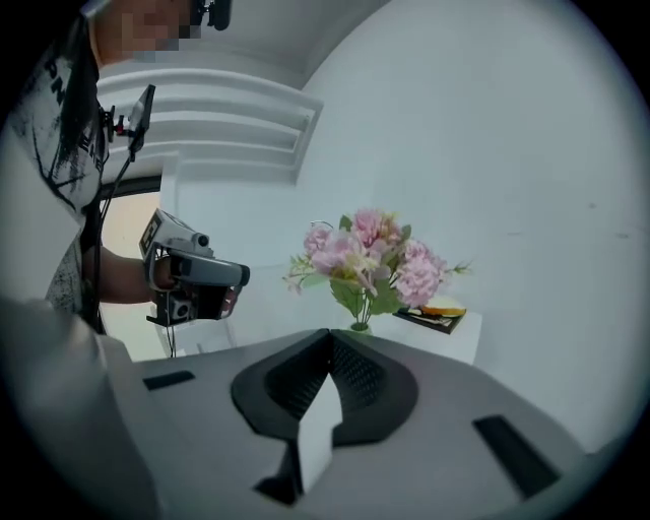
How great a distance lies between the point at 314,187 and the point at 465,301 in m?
1.071

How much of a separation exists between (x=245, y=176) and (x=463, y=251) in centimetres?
142.7

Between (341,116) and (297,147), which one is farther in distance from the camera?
(297,147)

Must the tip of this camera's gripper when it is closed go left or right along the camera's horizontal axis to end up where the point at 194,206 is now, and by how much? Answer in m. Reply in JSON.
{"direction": "left", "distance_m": 0.931}

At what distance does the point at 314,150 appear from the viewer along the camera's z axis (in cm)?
98.9

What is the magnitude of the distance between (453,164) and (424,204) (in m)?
0.177

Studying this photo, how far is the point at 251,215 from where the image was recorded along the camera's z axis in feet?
3.589

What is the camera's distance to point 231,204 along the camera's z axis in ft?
3.296

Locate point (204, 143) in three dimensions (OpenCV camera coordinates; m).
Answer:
(-0.972, -0.887, 0.847)

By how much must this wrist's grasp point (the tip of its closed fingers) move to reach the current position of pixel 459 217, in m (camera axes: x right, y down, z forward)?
(0.433, -0.177, 0.294)

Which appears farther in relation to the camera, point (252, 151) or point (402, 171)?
point (252, 151)

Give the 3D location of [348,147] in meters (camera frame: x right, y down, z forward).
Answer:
(0.113, -0.591, 0.731)

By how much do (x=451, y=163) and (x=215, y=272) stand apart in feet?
2.202

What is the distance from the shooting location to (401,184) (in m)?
0.546

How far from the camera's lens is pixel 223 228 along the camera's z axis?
3.209 ft

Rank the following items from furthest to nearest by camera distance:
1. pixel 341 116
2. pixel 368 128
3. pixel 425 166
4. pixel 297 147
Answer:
pixel 297 147
pixel 341 116
pixel 368 128
pixel 425 166

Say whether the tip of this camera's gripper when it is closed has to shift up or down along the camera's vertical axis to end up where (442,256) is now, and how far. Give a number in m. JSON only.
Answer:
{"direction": "up", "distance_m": 0.052}

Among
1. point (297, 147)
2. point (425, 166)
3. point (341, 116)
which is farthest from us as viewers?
point (297, 147)

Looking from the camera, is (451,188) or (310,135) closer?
(451,188)

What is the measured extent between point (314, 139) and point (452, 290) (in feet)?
4.063

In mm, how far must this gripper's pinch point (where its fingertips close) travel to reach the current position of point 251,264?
1137

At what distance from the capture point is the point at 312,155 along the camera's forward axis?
101.6cm

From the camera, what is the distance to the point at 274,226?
1203 millimetres

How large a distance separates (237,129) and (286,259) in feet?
3.819

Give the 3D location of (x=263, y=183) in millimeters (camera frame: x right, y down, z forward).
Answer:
(-534, -604, 1147)

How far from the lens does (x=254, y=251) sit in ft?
3.626

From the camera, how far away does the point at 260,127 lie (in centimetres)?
97.5
